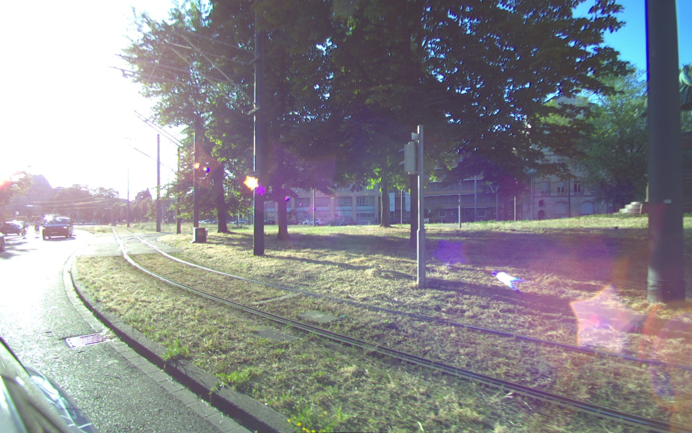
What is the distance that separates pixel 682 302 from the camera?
497cm

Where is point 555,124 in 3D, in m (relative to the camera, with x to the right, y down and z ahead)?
(5.18, -2.12, 8.68)

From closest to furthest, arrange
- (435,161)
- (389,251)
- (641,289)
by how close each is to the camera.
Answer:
(641,289), (389,251), (435,161)

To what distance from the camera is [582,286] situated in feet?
20.5

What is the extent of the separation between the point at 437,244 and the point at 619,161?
4664 centimetres

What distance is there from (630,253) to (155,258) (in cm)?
1606

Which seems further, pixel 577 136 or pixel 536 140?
pixel 536 140

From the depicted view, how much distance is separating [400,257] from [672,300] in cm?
608

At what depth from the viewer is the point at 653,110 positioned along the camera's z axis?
17.3 ft

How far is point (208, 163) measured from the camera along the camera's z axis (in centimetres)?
2369

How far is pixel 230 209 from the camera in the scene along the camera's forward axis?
86.3 feet

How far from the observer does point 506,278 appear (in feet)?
23.7

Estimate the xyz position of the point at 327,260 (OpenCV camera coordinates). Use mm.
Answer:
(-405, 1312, 10814)

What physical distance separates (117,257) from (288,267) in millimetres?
9174

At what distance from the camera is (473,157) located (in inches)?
399

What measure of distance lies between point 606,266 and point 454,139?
436 cm

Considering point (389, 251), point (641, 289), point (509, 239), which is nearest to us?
point (641, 289)

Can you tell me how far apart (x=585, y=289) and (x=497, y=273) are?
1678 millimetres

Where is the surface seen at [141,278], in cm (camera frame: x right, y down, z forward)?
(-535, 165, 965)

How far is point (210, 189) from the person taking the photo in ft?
76.4

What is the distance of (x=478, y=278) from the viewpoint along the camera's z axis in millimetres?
7251

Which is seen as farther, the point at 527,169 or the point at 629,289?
the point at 527,169
